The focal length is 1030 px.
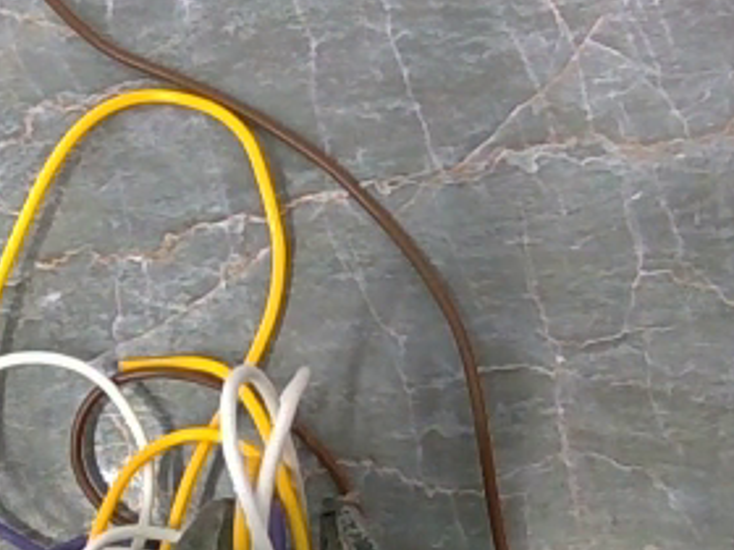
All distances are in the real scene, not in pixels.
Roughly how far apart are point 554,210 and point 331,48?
1.69 inches

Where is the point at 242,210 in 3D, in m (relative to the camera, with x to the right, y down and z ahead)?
(-0.020, -0.010, 0.164)

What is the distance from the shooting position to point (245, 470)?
5.52 inches

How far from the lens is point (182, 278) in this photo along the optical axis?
0.16 m

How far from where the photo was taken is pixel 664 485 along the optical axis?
0.507 feet

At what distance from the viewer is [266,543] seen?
0.13 m

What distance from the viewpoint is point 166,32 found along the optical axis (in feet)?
0.55

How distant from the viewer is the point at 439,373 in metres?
0.16

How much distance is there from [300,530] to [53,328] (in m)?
0.06

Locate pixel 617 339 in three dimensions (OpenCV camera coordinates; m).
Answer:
(0.038, 0.010, 0.158)

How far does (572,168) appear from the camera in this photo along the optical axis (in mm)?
161

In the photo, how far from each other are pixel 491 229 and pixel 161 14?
6.3 cm

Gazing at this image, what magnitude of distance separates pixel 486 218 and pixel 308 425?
0.04 metres

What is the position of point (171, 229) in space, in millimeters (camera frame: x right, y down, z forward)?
(-31, -7, 164)

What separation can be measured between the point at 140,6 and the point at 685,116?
3.42 inches

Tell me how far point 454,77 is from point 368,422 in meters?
0.06

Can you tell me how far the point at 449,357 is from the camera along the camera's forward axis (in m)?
0.16

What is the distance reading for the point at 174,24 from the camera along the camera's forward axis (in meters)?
0.17
